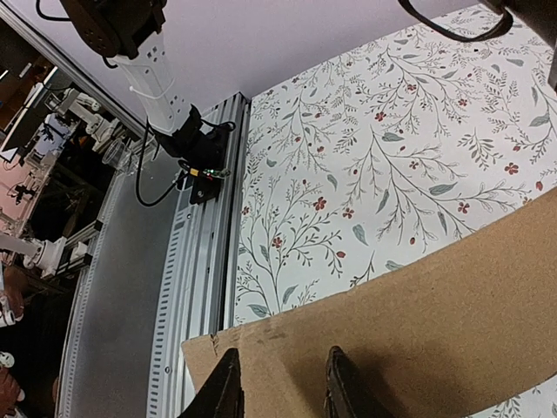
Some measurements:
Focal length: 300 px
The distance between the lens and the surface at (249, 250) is 419 millimetres.
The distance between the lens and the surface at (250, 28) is 559 millimetres.
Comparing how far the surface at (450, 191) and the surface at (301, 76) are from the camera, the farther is the surface at (301, 76).
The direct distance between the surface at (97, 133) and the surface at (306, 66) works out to 1075 millimetres.
